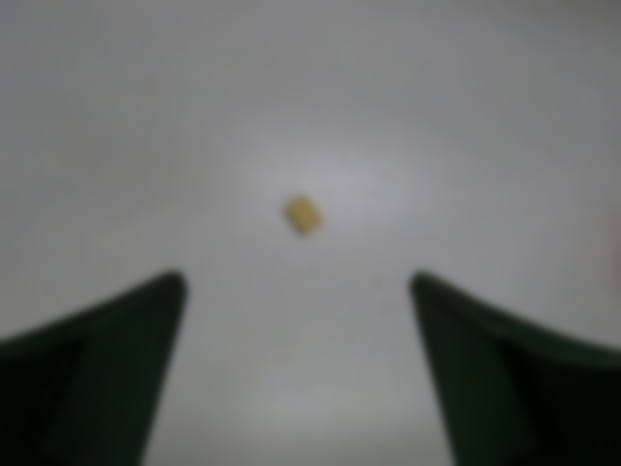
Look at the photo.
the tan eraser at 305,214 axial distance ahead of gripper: 6.6 in.
